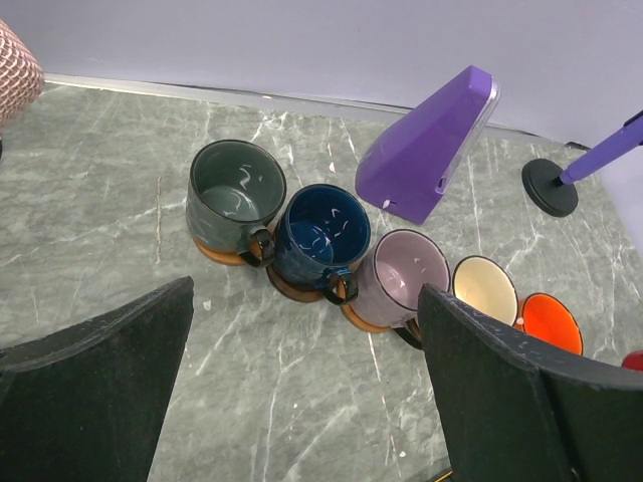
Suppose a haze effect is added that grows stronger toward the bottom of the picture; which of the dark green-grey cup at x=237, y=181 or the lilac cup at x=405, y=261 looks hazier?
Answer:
The lilac cup
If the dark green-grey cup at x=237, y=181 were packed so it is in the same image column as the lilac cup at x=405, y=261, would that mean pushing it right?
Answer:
Yes
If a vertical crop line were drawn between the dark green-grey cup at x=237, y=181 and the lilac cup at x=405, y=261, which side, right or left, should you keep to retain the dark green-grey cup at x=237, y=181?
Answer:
Left
